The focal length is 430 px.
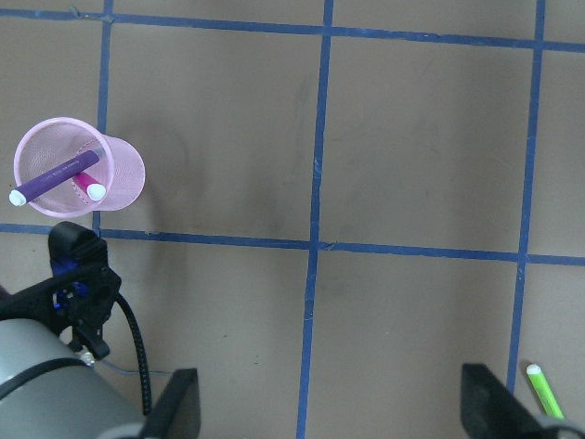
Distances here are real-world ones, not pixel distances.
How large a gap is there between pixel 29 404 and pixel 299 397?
12.73 inches

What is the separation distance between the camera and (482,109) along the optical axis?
19.06 inches

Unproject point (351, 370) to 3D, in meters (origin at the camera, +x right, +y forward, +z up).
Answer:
(0.068, 0.496, -0.174)

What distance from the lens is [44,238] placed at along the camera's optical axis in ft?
1.609

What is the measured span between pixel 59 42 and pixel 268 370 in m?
0.438

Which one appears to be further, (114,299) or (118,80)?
(118,80)

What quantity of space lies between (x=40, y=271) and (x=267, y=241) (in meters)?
0.261

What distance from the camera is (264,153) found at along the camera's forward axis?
1.596ft

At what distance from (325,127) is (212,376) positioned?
312mm

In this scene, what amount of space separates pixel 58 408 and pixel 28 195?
0.696ft

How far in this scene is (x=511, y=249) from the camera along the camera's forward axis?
49.0 centimetres

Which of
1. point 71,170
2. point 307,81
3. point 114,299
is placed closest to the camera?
point 114,299

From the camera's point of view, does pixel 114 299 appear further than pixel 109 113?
No

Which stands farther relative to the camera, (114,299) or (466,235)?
(466,235)

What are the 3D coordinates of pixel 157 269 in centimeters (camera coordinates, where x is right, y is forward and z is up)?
(-15.3, 49.1, -5.7)

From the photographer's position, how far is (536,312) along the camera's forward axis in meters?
0.493

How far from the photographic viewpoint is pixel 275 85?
48.3cm

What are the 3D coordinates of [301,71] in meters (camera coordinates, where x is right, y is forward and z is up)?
(0.010, 0.483, 0.165)

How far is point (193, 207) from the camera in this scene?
1.604 feet

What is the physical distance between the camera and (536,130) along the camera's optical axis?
0.485 m

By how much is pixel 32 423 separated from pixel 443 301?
408mm

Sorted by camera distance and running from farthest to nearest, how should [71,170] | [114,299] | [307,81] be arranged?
[307,81] → [71,170] → [114,299]

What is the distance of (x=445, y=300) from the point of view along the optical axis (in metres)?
0.492
